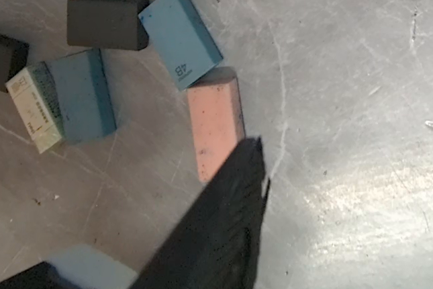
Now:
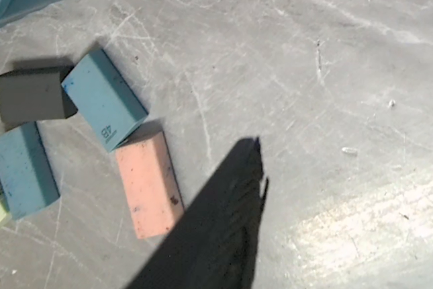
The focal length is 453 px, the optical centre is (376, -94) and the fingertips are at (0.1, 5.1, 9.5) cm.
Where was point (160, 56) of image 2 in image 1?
[244, 2]
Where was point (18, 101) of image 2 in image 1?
[89, 26]
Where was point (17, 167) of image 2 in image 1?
[78, 92]
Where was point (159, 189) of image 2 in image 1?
[230, 135]
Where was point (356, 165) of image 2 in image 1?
out of view
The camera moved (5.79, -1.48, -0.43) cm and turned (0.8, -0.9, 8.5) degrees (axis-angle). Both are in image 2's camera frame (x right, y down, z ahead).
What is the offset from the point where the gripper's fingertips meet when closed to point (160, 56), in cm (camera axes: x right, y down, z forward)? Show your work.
In image 1: (244, 2)
Lens distortion: small
Without the rotation = (244, 2) rotated by (-0.8, 0.9, -8.5) degrees = (267, 26)
Parallax in x = 267 - 160 = 107 px
Pixels from centre = 267 - 376 = -109 px
Depth = (focal length × move right - pixels from centre × move ahead) / parallax = (453 × 5.79 - (-109) × (-0.43)) / 107 = (2622.87 - 46.87) / 107 = 2576 / 107 = 24.1 cm
Right of the camera ≈ -11.4 cm
Down from the camera ≈ 7.4 cm
From the fingertips = (right, down, depth) - fingertips = (-11.4, 7.4, 24.1) - (0.1, 5.1, 9.5) = (-11.5, 2.3, 14.6) cm
If I closed now, would that point be between the fingertips? no
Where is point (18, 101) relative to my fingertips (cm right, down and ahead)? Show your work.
In image 1: (89, 26)
Lens distortion: small
Without the rotation = (89, 26) rotated by (-0.8, 0.9, -8.5) degrees = (119, 72)
Parallax in x = 119 - 18 = 101 px
Pixels from centre = 119 - 376 = -257 px
Depth = (focal length × move right - pixels from centre × move ahead) / parallax = (453 × 5.79 - (-257) × (-0.43)) / 101 = (2622.87 - 110.51) / 101 = 2512.36 / 101 = 24.9 cm
Right of the camera ≈ -19.7 cm
Down from the camera ≈ 10.1 cm
From the fingertips = (right, down, depth) - fingertips = (-19.7, 10.1, 24.9) - (0.1, 5.1, 9.5) = (-19.8, 5.0, 15.4) cm
If I closed now, would that point be between the fingertips? no
